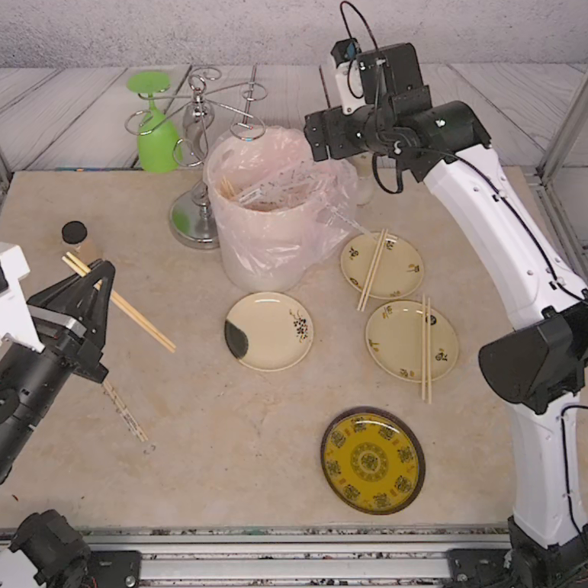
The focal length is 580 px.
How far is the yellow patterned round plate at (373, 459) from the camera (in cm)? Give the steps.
Real size ≈ 14.8 cm
Edge pixels: (338, 494), (408, 424)
Size in pixels = √((408 - 338)² + (494 - 424)²) = 99 px
Distance = focal length × real size / size in pixels = 580 × 14.8 / 99 = 86.7 cm
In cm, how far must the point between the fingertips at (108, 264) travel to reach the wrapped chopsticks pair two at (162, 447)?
43.2
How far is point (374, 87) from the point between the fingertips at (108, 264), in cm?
34.8
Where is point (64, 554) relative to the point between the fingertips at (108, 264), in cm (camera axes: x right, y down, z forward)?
-7.1, 33.5, 9.1
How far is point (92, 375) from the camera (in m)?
0.49
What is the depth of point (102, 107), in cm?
114.3
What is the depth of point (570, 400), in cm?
58.4
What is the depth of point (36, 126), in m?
1.18
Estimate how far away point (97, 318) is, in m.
0.54
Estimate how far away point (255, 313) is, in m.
1.00
